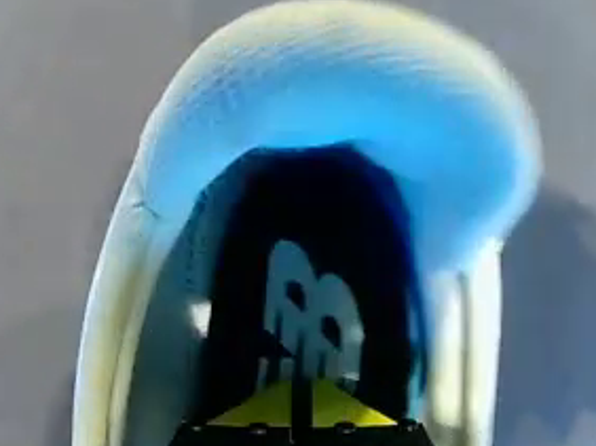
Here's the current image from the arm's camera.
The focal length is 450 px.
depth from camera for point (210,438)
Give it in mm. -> about 78 mm
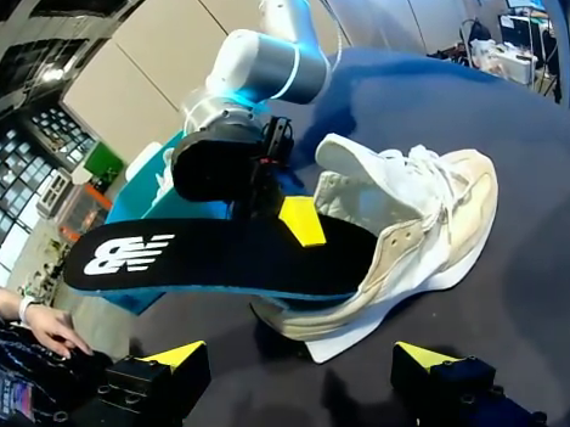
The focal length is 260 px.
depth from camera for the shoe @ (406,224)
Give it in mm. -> about 165 mm
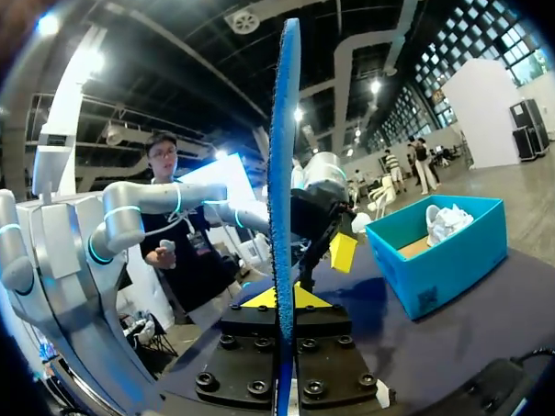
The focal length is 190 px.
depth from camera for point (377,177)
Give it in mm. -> about 6004 mm
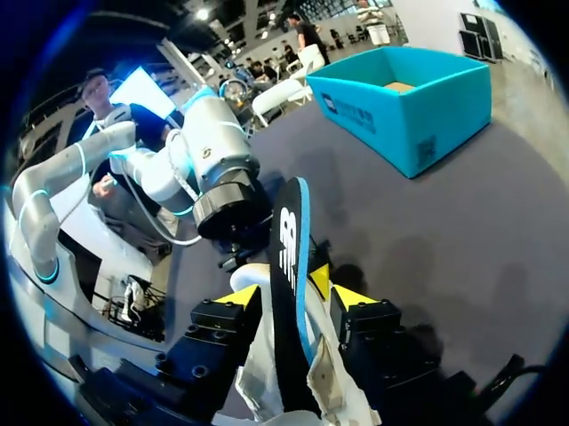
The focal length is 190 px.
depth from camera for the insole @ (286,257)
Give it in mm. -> about 113 mm
